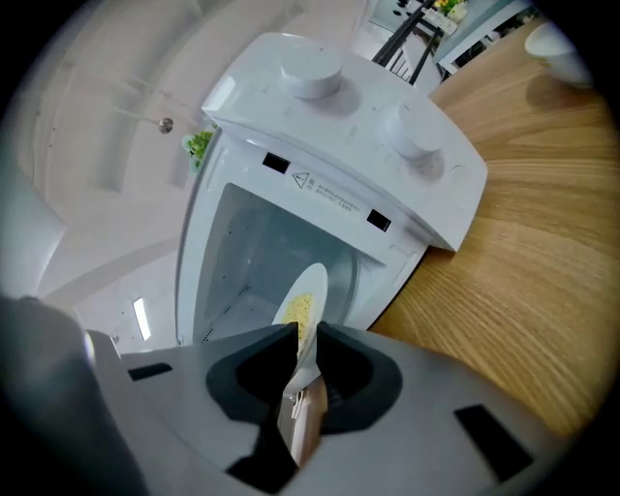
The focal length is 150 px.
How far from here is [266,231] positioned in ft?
1.188

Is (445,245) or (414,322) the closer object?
(445,245)

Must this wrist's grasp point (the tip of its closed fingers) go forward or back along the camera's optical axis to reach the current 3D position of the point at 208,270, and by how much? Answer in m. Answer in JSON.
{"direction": "forward", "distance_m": 0.041}

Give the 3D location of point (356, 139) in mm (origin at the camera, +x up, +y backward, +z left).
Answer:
(68, -74, -28)

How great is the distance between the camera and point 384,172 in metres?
0.081

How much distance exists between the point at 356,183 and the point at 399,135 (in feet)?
0.137

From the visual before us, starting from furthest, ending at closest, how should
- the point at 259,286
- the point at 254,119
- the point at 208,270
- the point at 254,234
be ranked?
the point at 259,286 → the point at 254,234 → the point at 208,270 → the point at 254,119

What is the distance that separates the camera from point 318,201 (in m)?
0.114

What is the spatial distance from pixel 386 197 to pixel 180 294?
9.04 inches

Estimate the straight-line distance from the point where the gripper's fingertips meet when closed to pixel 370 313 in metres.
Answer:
0.098

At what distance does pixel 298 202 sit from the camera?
0.378 feet

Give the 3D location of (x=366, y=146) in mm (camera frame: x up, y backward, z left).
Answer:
(64, -75, -35)

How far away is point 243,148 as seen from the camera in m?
0.099

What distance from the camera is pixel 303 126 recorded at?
7.3 cm

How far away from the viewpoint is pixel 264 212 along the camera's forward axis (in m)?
0.318

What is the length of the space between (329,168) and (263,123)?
5.4 centimetres

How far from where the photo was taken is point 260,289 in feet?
1.377

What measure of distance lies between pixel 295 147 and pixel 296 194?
0.117 ft

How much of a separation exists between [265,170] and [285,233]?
27.1 centimetres

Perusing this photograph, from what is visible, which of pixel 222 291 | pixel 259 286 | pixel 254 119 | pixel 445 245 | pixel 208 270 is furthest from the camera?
pixel 259 286

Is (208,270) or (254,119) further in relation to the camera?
(208,270)

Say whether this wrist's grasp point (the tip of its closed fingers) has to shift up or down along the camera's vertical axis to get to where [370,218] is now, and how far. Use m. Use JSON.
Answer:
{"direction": "up", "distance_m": 0.081}

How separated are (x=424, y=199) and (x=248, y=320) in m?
0.404

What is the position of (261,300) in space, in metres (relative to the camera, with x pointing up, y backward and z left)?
(-0.143, -0.401, 0.142)

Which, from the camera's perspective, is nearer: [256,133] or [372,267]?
[256,133]

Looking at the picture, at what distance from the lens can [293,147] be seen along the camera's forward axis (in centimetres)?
8.7

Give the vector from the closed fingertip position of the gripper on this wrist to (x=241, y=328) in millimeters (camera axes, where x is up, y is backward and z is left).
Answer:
(-127, -193, 152)
